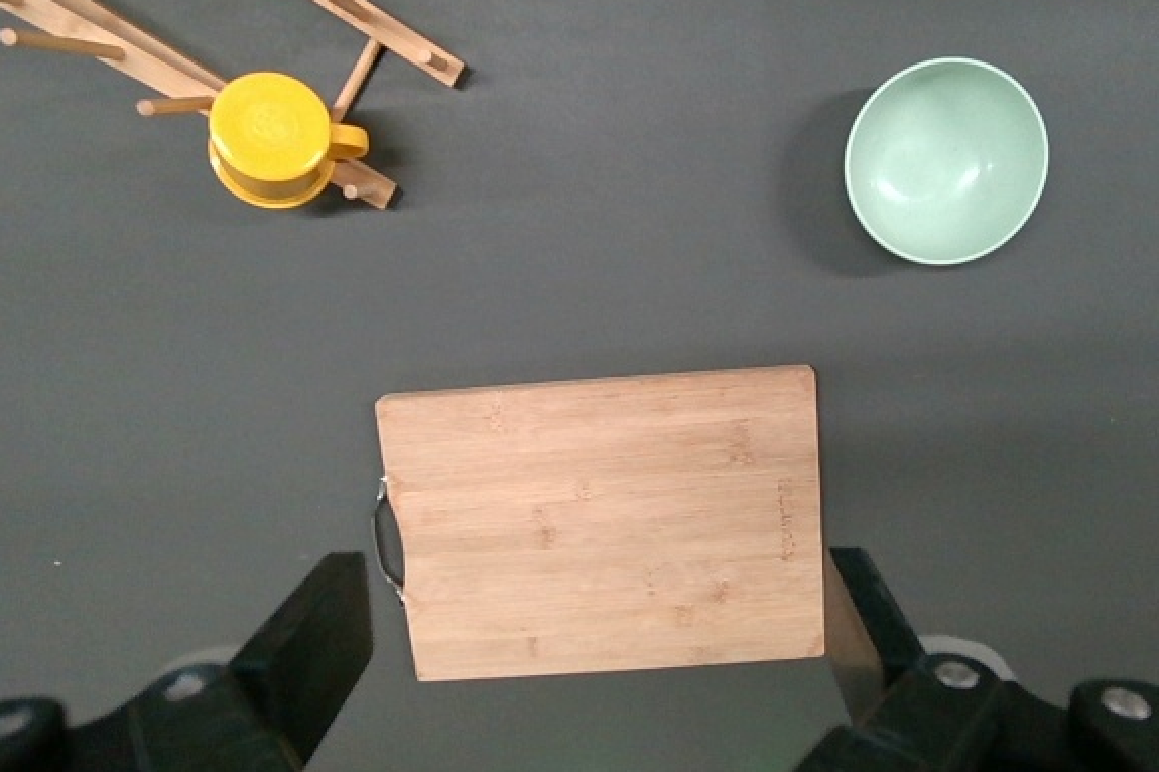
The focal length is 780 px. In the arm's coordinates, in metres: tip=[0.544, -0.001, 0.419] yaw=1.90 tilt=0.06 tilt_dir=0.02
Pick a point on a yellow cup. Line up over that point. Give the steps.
Yellow cup: at (277, 144)
Where the gripper would land: (646, 303)
Offset right in the picture ≈ -0.216 m
Offset up in the picture ≈ 0.115 m
Picture right, in the arm's axes = (cos(yaw), sin(yaw)) = (cos(1.90), sin(1.90)) = (-0.323, 0.946)
Picture up, in the arm's axes = (-sin(yaw), cos(yaw)) = (-0.946, -0.323)
Move = offset right * picture right + offset up * picture up = -0.216 * (-0.323, 0.946) + 0.115 * (-0.946, -0.323) = (-0.039, -0.241) m
Target = tip + move = (0.544, -0.001) + (-0.039, -0.241) = (0.505, -0.242) m
Distance to move = sqrt((-0.039)^2 + (-0.241)^2) = 0.244 m
Lined up before the move (within 0.02 m)? 0.244 >= 0.02, so no
